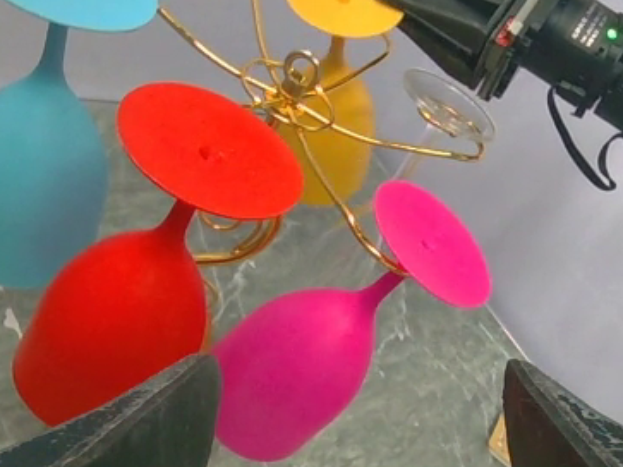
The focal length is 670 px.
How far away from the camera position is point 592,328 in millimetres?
864

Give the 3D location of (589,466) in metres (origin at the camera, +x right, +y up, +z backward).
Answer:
(0.039, -0.033, -0.089)

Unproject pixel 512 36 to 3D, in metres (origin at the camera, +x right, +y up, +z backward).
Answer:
(0.117, 0.114, -0.388)

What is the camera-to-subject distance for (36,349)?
1.052 feet

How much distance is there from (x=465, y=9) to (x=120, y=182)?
46.3 centimetres

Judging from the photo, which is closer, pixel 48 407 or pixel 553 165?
pixel 48 407

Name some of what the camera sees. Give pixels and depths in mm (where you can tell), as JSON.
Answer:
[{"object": "rack", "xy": [296, 71], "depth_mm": 373}, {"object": "yellow glass", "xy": [338, 170]}]

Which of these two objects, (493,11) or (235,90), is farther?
(235,90)

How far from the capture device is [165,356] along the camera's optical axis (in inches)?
12.53

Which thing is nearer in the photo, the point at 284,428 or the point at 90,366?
the point at 90,366

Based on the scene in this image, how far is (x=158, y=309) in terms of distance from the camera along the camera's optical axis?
306mm

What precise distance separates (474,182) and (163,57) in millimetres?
465

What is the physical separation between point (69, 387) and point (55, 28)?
6.36 inches

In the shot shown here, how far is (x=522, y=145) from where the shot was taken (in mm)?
937

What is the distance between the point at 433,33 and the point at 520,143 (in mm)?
564

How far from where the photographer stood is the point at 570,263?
0.887 meters

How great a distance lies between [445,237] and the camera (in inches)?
13.21

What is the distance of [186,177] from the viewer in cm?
25.3
